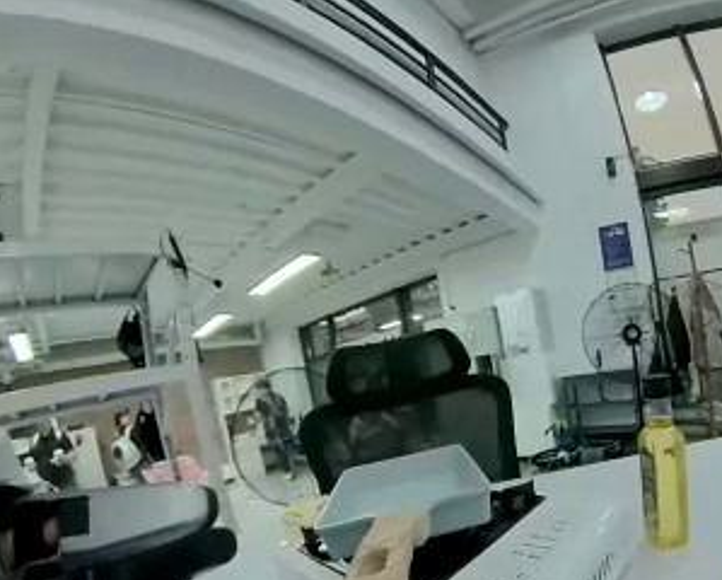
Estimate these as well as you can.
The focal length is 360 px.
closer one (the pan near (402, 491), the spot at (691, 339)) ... pan near (402, 491)
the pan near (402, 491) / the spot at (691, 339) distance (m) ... 3.09
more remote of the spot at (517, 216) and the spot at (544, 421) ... spot at (517, 216)
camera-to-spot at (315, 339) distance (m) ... 5.54
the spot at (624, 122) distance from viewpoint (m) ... 3.21
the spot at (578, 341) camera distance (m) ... 3.08
